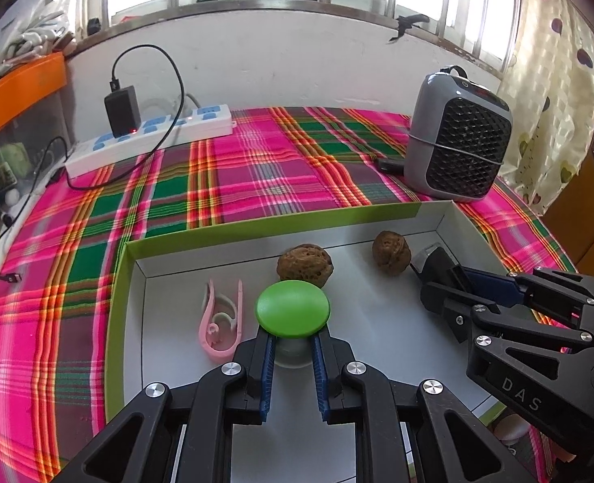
Could you check if pixel <250, 128> is closer to the camera than 20 inches?
Yes
Is pixel <291, 191> nearer than 6 inches to the camera or not?
No
How far away does pixel <178, 242> sit from the point where this was shot, in inches? No need to be exact. Reply in plain English.
It's 5 inches away.
